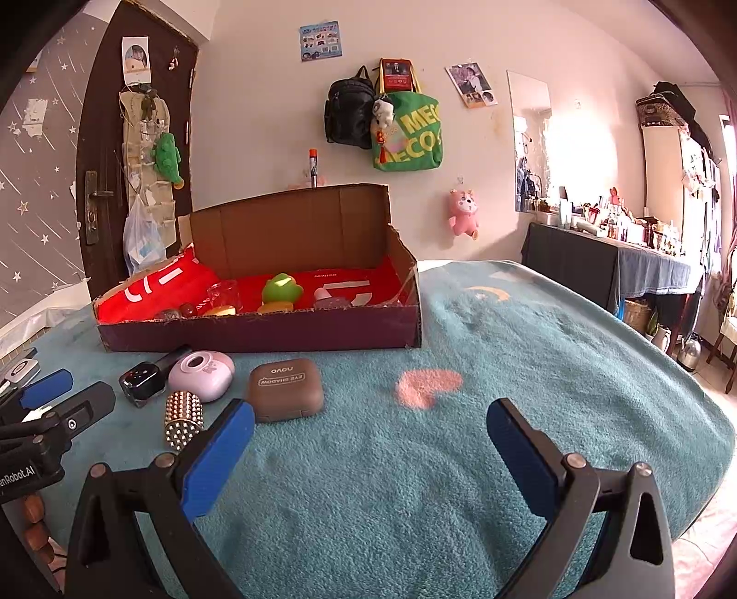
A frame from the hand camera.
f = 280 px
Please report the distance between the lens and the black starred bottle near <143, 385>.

Roughly 159mm.

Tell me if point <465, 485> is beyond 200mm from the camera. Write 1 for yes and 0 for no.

0

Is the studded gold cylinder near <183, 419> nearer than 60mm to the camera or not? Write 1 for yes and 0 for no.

0

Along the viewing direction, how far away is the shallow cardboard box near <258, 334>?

Roughly 216mm.

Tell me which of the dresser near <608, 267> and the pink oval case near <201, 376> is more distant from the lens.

The dresser.

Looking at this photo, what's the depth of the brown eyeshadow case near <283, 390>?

Roughly 159mm.

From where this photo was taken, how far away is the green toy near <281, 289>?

Roughly 297mm.

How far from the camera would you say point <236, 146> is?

Roughly 1122mm.

